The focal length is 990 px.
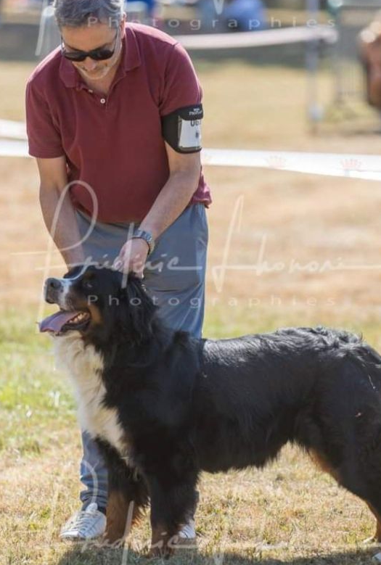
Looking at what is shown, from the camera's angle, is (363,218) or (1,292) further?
(363,218)

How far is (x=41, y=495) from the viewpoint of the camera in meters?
5.10

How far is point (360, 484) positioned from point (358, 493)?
0.16 ft

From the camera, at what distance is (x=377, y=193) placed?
1332cm

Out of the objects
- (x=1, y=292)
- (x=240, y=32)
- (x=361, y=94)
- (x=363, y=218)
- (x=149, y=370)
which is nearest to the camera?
(x=149, y=370)

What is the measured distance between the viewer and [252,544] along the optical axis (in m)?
4.51

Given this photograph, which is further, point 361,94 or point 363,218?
point 361,94

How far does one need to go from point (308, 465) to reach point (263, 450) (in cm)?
109

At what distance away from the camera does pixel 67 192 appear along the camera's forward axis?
15.0ft

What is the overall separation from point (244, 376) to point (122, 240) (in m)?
0.85

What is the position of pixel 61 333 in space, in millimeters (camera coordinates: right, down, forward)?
(-532, 212, 4084)

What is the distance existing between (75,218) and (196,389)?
38.7 inches

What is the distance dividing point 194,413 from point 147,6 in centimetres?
970

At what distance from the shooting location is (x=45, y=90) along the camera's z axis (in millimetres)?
4280

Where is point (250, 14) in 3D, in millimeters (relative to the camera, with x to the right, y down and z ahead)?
(1338, -5951, 21877)

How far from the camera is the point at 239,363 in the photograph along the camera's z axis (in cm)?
434

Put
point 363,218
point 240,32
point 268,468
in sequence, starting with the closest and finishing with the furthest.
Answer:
point 268,468 < point 363,218 < point 240,32

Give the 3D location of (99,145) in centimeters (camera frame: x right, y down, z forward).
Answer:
(-40, -60, 432)

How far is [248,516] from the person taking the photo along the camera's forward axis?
4810 millimetres

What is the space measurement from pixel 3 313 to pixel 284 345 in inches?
189

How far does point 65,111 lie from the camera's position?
4.33 metres

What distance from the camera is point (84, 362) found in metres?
4.18

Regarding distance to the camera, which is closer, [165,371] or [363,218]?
[165,371]
